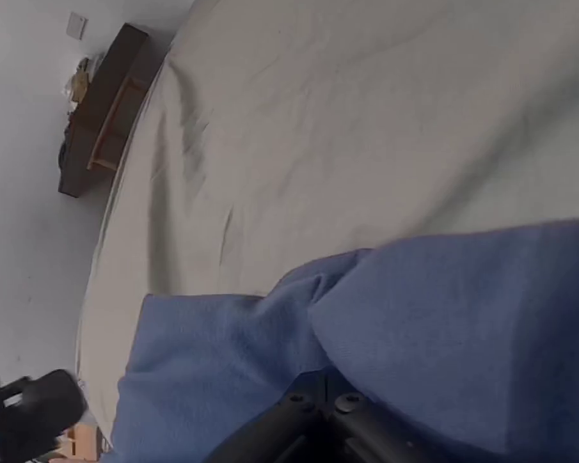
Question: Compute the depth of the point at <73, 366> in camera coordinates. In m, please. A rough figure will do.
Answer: It's roughly 1.88 m from the lens.

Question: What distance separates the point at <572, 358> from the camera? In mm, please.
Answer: It's 63 mm away.

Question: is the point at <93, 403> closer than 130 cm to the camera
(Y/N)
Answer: Y

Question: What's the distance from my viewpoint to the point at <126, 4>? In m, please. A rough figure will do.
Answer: The camera is 1.38 m from the point at <126, 4>.

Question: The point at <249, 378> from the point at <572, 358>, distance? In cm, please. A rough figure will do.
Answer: 11 cm or so.

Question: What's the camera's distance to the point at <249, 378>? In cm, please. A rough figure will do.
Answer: Its depth is about 14 cm.

